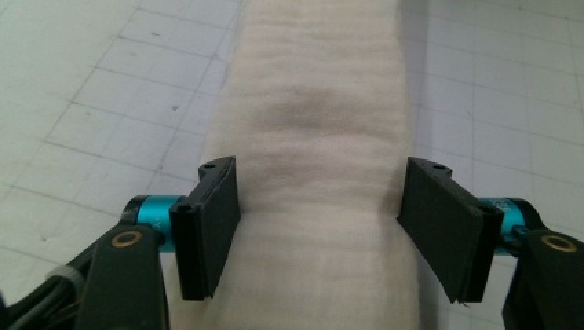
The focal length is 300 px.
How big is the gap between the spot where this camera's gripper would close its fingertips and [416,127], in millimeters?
51

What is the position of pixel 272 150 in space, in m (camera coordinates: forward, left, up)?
(0.096, 0.006, 0.004)

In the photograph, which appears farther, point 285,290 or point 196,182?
point 196,182

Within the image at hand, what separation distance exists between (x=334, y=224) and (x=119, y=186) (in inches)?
3.17

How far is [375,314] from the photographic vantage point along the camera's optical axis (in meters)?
0.074

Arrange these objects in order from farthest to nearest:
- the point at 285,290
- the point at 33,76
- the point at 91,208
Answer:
the point at 33,76
the point at 91,208
the point at 285,290

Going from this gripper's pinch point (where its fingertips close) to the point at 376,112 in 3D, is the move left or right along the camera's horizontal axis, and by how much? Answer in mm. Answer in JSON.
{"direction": "right", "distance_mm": 18}

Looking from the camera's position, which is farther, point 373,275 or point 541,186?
point 541,186

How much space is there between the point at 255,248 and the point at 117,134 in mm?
79

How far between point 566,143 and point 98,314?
170 mm

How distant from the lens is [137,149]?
0.117 m

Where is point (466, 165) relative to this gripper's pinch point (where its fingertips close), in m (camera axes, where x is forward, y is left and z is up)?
(0.008, -0.060, 0.006)

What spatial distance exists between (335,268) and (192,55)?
0.115m

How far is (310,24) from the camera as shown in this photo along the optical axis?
0.122m

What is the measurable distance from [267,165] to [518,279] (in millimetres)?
68

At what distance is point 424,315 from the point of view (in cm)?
9.6

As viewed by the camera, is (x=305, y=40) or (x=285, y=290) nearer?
(x=285, y=290)

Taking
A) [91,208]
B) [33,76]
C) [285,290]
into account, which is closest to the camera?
[285,290]

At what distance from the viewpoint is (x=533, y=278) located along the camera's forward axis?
2.22 inches

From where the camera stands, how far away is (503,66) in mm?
143

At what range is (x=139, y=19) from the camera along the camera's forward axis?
0.149 m

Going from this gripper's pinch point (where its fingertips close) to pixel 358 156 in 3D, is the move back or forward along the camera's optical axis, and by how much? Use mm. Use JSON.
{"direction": "back", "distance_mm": 18}

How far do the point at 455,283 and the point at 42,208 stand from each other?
13.3 cm

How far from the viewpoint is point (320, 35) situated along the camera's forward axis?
0.118 metres

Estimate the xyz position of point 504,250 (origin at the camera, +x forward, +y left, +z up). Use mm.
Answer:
(69, -50, -20)

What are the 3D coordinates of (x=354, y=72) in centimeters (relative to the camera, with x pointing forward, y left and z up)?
(10.8, -2.3, 3.3)

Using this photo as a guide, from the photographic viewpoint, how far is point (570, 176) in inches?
4.68
